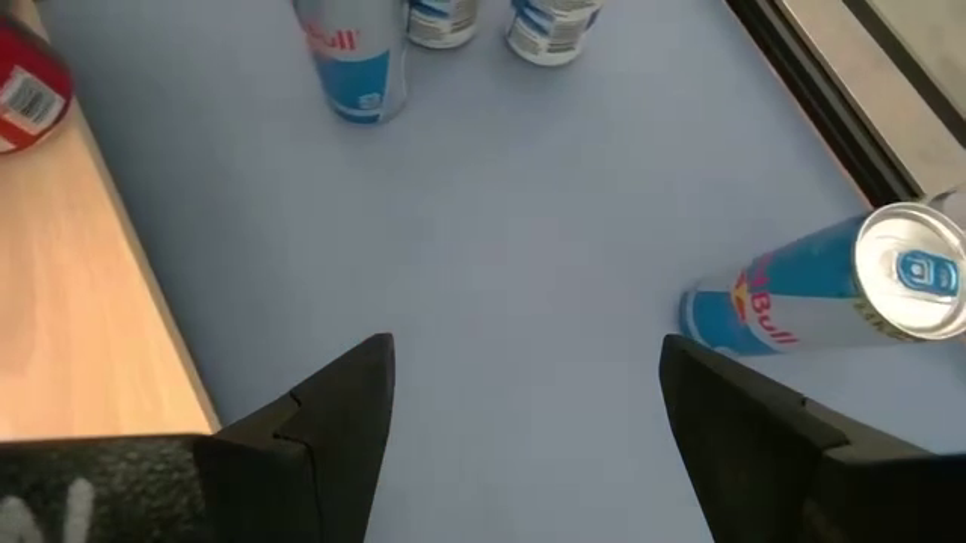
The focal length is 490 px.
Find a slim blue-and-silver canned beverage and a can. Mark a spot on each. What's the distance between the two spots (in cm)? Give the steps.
Slim blue-and-silver canned beverage: pixel (353, 29), depth ≈ 22.6 cm
Can: pixel (856, 287), depth ≈ 17.7 cm
Offset across the image ≈ 23.1 cm
Depth offset = 22.6 - 17.7 = 4.9 cm
Total distance = √(offset across the image² + depth offset²) = √(23.1² + 4.9²) = 23.6 cm
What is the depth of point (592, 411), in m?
0.28
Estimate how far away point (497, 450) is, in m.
0.27
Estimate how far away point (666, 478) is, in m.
0.28
